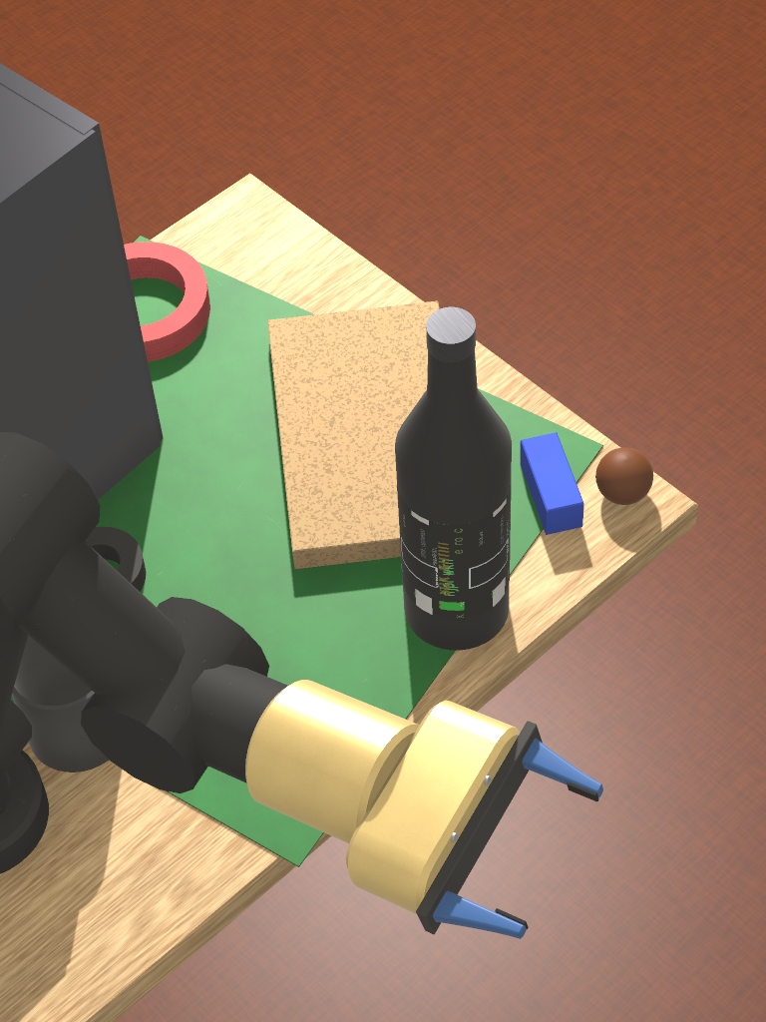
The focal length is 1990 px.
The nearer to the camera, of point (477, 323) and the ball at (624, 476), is the ball at (624, 476).
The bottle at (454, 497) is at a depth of 1.3 metres.
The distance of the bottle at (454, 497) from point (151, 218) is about 1.8 metres.
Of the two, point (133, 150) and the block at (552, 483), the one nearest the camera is the block at (552, 483).
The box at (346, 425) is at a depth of 1.5 metres.
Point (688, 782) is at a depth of 2.3 metres.
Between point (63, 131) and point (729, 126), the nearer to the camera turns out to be point (63, 131).
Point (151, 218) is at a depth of 2.9 metres.
